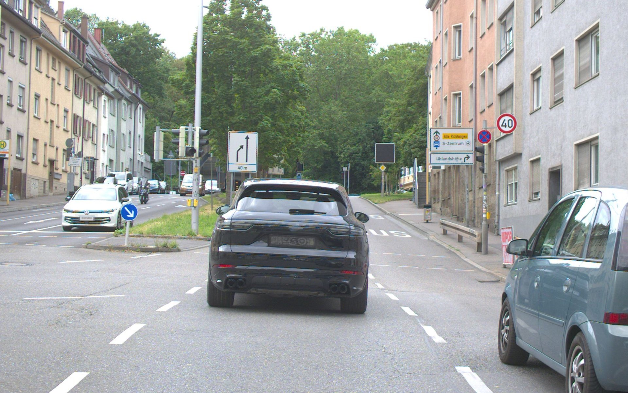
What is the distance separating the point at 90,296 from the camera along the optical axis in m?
14.9

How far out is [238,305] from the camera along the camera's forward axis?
13.7 metres

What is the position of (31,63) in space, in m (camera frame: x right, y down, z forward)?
(-17.35, -7.92, 69.32)

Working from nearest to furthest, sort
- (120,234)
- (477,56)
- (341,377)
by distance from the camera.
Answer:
(341,377)
(120,234)
(477,56)

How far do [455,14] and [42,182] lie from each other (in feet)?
106

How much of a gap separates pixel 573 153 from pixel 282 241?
1888 cm

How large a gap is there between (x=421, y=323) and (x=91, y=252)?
13.6 metres

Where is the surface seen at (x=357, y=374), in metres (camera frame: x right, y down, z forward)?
(0.37, 1.47, 9.12)

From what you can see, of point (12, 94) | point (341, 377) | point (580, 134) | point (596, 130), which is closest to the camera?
point (341, 377)

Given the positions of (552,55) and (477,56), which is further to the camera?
(477,56)

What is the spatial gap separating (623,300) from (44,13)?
7115 centimetres

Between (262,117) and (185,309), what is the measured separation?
36.9m

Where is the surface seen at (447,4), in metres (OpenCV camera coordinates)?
(7.47, -10.24, 61.52)

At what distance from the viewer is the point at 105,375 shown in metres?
8.50

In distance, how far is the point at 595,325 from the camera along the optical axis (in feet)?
23.2

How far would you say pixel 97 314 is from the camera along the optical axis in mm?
12427

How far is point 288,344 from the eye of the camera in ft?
35.0

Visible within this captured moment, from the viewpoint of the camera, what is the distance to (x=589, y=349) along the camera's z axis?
23.7 feet

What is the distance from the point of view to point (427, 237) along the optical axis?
4119cm

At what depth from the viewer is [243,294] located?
12878mm

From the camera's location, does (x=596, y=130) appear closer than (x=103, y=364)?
No

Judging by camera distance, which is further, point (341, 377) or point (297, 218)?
point (297, 218)

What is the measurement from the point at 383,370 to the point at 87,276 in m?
10.0
